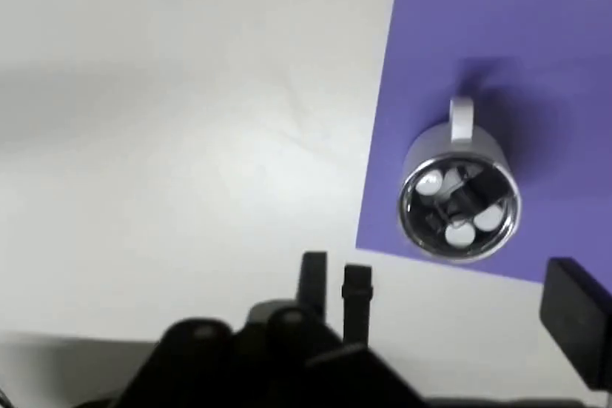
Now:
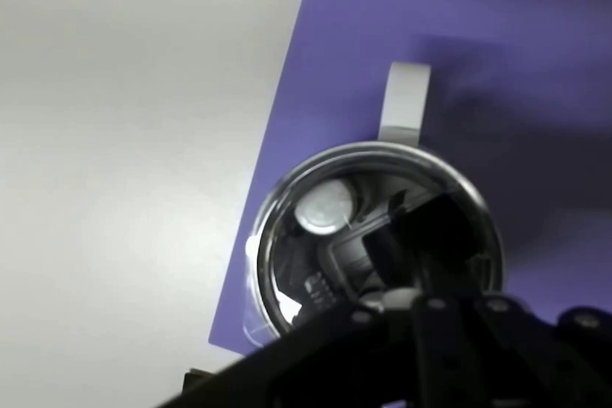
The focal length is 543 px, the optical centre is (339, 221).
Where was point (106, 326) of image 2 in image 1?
[292, 247]
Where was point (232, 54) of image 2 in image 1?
[347, 82]
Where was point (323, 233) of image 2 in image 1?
[430, 194]
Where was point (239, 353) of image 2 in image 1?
[373, 252]
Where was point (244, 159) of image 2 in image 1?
[362, 142]
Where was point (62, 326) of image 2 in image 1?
[266, 251]
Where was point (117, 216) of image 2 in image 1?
[290, 185]
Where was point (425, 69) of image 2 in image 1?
[470, 100]
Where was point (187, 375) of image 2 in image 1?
[345, 268]
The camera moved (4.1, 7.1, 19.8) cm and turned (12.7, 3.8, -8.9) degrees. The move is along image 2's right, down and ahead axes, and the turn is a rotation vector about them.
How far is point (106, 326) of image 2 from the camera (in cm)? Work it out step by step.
In image 1: (292, 247)
Lens distortion: small
Corrected for the turn = (292, 247) rotated by (-12.7, -3.8, 8.9) degrees = (240, 360)
Parallax in x = 240 - 106 = 134 px
Pixels from centre = 240 - 339 = -99 px
Depth = (focal length * move right - pixels from centre * move ahead) / parallax = (543 * 4.1 - (-99) * 19.8) / 134 = (2226.3 - (-1960.2)) / 134 = 4186.5 / 134 = 31.2 cm
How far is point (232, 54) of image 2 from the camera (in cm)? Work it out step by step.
In image 1: (347, 82)
Lens distortion: small
Corrected for the turn = (347, 82) rotated by (-12.7, -3.8, 8.9) degrees = (323, 205)
Parallax in y = 205 - 54 = 151 px
Pixels from centre = 205 - 221 = -16 px
Depth = (focal length * move down - pixels from centre * move ahead) / parallax = (543 * 7.1 - (-16) * 19.8) / 151 = (3855.3 - (-316.8)) / 151 = 4172.1 / 151 = 27.6 cm
